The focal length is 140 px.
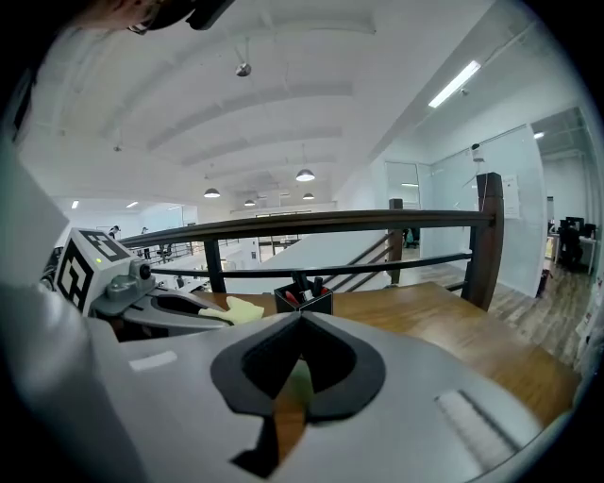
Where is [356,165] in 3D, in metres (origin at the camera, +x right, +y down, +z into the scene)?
(1.286, -1.783, 2.990)

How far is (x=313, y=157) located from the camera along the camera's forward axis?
15.460ft

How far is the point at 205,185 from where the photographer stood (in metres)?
5.145

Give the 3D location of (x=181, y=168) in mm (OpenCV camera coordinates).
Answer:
(-4494, -2764, 4093)

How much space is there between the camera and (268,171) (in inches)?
215.53

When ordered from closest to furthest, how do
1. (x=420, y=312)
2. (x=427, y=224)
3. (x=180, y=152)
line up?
(x=420, y=312), (x=427, y=224), (x=180, y=152)

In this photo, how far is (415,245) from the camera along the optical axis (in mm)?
4344

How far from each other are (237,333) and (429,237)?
4.195m

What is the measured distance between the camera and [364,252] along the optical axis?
2.081 meters

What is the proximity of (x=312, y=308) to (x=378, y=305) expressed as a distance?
279mm

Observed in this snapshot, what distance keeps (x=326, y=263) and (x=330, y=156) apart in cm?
426.3

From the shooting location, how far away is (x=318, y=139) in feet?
12.280

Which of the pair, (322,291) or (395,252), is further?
(395,252)

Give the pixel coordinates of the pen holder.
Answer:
(302, 301)

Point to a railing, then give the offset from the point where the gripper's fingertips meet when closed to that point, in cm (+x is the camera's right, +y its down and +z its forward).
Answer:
[377, 224], offset (31.0, -12.3, 41.7)

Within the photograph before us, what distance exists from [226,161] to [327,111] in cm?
369.8

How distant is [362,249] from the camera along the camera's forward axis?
7.000 feet

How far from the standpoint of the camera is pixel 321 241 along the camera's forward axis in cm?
223.6
